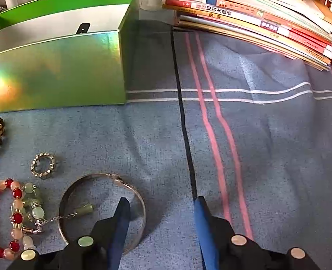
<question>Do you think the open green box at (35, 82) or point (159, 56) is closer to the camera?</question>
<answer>The open green box at (35, 82) is the nearer one.</answer>
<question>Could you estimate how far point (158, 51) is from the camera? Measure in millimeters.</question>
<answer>The depth is 243 millimeters.</answer>
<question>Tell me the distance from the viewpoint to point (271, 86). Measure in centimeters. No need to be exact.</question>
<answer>Looks like 21 centimeters.</answer>
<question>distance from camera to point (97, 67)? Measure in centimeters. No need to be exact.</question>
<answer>Approximately 14 centimeters.</answer>
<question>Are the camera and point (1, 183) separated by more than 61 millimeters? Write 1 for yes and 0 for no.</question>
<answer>1</answer>
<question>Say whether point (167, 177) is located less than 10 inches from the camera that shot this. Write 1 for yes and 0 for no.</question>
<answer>1</answer>
